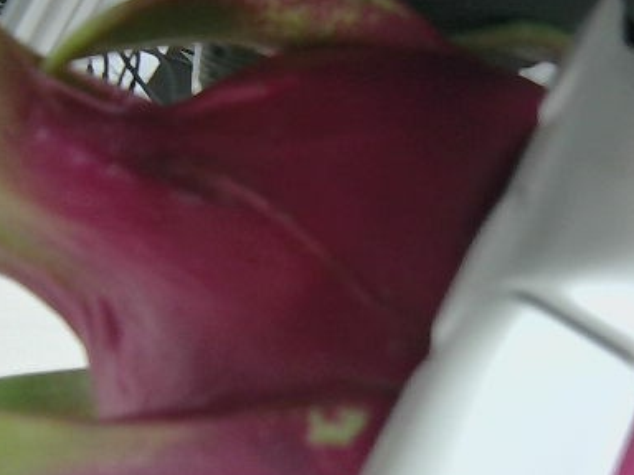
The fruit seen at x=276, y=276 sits 8.7 cm from the camera.
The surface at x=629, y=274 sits 6.8 cm from the camera.
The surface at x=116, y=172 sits 9.0 cm from the camera.
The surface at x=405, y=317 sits 8.6 cm from the camera.
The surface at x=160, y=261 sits 8.9 cm from the camera.
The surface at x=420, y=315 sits 8.5 cm from the camera.
